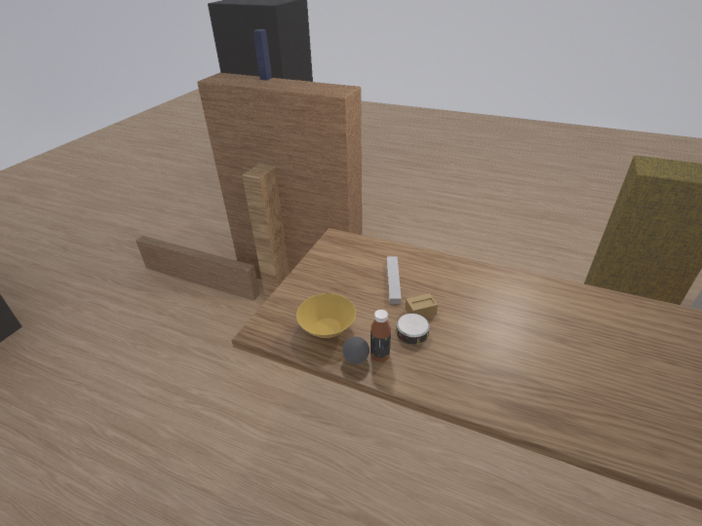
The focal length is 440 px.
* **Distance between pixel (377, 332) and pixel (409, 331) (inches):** 4.9
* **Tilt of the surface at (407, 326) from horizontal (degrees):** 1
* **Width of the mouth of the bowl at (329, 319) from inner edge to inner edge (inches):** 6.0
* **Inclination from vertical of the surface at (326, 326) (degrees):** 90
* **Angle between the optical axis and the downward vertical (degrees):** 53
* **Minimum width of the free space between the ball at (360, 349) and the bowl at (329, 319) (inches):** 0.9
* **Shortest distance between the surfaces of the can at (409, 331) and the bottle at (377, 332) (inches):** 1.8
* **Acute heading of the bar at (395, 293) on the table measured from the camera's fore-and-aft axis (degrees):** 3
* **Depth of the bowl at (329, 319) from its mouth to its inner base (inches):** 2.1
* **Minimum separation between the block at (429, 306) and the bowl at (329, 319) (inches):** 6.0
